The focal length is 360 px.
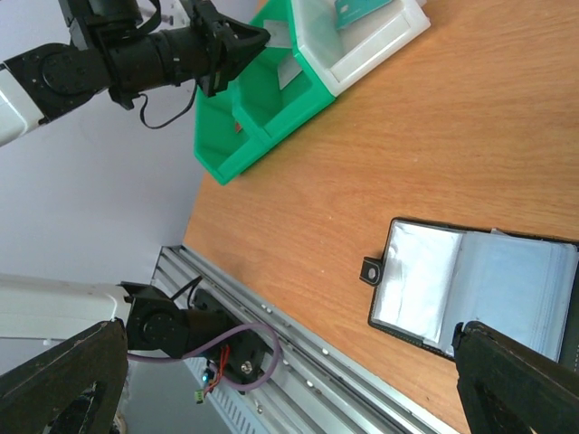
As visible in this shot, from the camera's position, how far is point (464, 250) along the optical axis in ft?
0.90

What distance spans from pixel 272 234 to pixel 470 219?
10.15 inches

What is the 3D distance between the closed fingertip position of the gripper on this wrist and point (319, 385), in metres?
0.30

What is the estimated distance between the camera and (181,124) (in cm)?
71.9

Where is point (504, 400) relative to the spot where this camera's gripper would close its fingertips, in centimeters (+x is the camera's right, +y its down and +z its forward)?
(4.5, 0.5, -2.1)

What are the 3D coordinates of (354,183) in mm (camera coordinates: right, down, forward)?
(73, -33, 389)

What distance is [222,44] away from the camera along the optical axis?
0.40 meters

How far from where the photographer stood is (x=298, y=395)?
14.89 inches

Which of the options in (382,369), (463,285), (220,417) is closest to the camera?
(463,285)

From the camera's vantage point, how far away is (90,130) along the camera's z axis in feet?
2.06

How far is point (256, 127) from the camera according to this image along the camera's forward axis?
0.47 meters

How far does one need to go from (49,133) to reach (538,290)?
69.6cm

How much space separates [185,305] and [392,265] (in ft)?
1.34

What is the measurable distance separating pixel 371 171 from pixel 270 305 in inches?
8.22

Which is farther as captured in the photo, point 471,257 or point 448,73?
point 448,73

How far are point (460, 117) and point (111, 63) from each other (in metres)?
0.34

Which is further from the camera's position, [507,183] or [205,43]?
[205,43]

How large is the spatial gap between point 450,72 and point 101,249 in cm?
65.4

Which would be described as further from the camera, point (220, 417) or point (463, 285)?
point (220, 417)

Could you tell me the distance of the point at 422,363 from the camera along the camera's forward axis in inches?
11.32

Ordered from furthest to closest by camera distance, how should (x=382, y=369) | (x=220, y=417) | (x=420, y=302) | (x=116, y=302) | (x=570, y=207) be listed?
(x=220, y=417) → (x=116, y=302) → (x=382, y=369) → (x=420, y=302) → (x=570, y=207)

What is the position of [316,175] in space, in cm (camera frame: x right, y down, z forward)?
(3.6, -4.8, 44.0)

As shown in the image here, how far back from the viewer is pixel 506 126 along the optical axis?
280 mm

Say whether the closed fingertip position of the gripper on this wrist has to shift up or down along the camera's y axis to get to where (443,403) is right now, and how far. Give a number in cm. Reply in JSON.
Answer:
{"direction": "down", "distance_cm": 11.0}

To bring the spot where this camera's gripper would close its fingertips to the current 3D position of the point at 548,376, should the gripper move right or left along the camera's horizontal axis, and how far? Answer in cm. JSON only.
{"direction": "right", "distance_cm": 4.6}

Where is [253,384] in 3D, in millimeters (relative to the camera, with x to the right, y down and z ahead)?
(-39, 201, 418)

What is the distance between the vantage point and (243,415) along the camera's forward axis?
430mm
